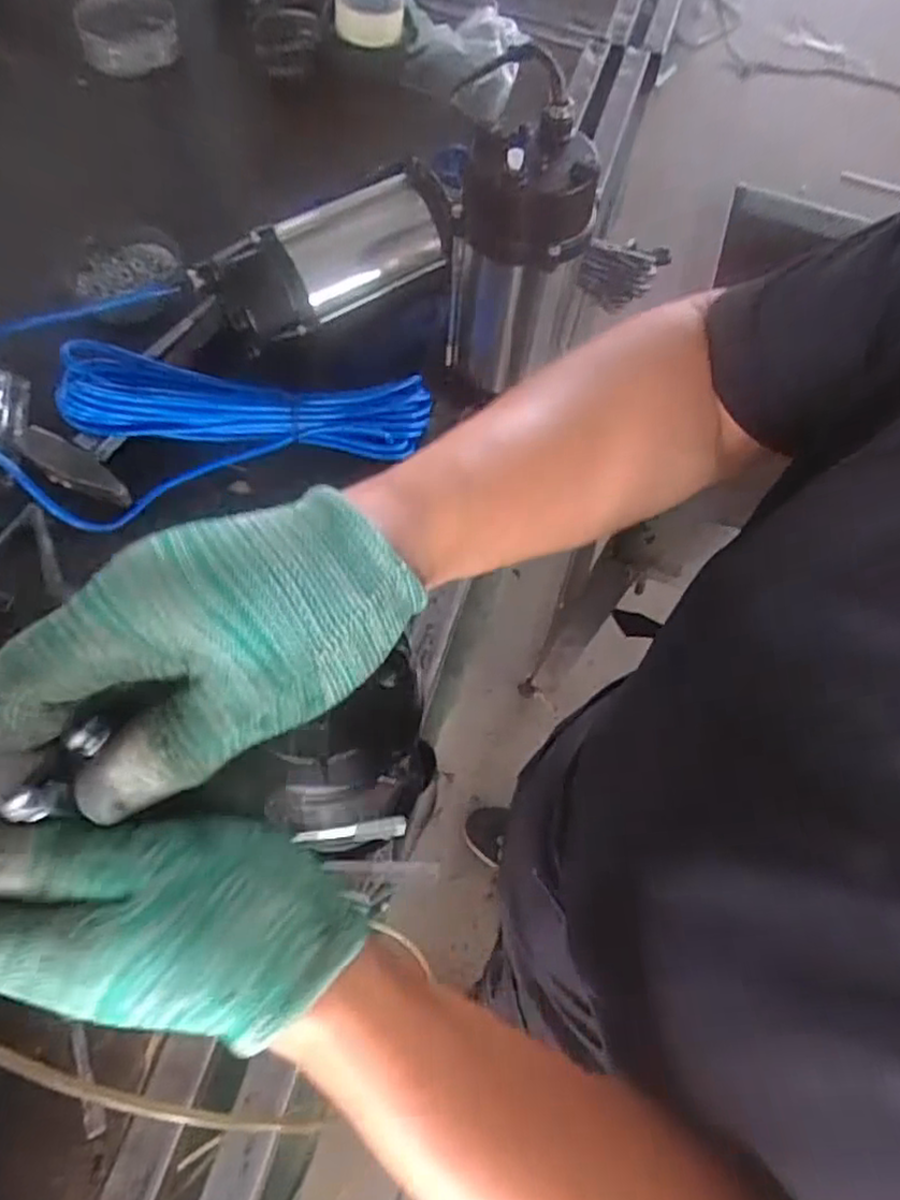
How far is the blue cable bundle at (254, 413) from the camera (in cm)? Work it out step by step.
Edge pixels: (57, 383), (429, 425)
True size ≈ 38.4 cm
Size in pixels = √((429 - 57)² + (425 - 383)²) = 374 px
Focal length ≈ 730 px
Depth = focal length · true size / size in pixels = 730 · 38.4 / 374 = 75.0 cm
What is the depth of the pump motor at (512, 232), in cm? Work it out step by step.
Edge pixels: (542, 112), (506, 387)
True size ≈ 27.1 cm
Size in pixels = √((542 - 506)² + (387 - 112)²) = 277 px
Depth = focal length · true size / size in pixels = 730 · 27.1 / 277 = 71.4 cm
